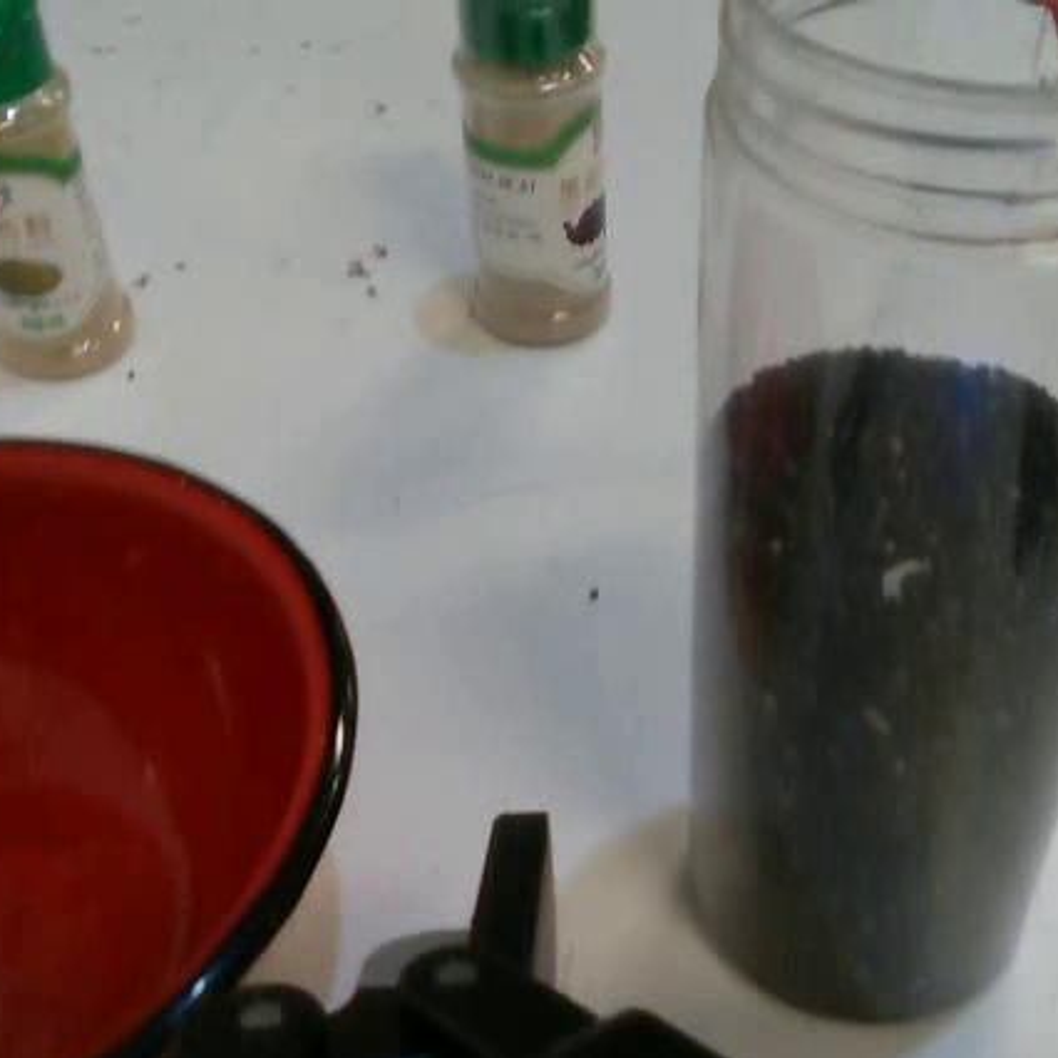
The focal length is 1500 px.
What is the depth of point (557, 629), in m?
0.344
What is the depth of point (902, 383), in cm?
17.1
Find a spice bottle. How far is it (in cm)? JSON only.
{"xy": [537, 175], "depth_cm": 37.9}
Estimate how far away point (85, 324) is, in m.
0.406
